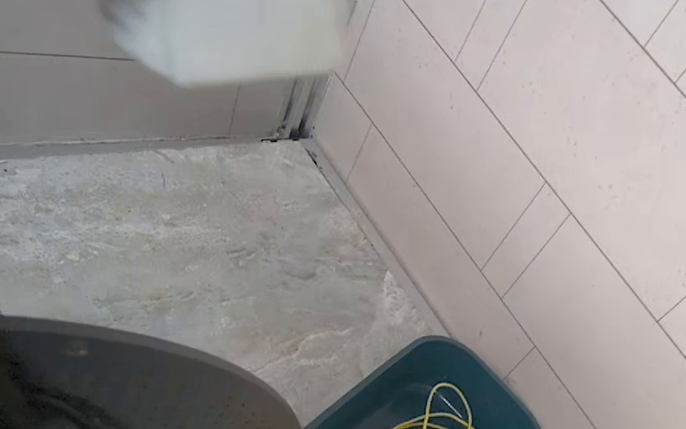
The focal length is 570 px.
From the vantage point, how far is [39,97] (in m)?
0.640

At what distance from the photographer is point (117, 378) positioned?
0.468 ft

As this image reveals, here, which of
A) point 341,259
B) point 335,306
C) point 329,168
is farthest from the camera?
point 329,168

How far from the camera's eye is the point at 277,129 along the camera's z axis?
80.0 cm

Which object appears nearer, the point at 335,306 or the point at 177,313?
the point at 177,313

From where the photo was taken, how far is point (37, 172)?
580 millimetres

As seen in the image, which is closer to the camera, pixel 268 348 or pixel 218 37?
pixel 218 37

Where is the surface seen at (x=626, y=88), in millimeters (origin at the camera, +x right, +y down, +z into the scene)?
(230, -97, 453)

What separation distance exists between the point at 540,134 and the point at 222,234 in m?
0.317

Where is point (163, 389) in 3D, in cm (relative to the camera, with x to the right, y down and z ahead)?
(-4.3, 4.2, 15.1)

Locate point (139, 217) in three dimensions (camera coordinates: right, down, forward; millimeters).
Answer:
(-173, 10, 583)

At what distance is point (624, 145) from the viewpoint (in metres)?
0.458

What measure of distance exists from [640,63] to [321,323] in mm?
356

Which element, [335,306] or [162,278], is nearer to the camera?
[162,278]

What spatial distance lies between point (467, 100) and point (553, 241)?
160mm

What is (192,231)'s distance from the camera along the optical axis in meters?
0.593

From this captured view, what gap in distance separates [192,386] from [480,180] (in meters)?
0.475

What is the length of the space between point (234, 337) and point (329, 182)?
24.4 cm

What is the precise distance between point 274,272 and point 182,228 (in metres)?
0.087

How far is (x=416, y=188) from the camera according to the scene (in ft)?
2.172

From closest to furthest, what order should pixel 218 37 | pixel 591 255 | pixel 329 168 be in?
pixel 218 37 < pixel 591 255 < pixel 329 168

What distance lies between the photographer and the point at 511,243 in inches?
22.19

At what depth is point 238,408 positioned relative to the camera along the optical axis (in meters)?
0.168
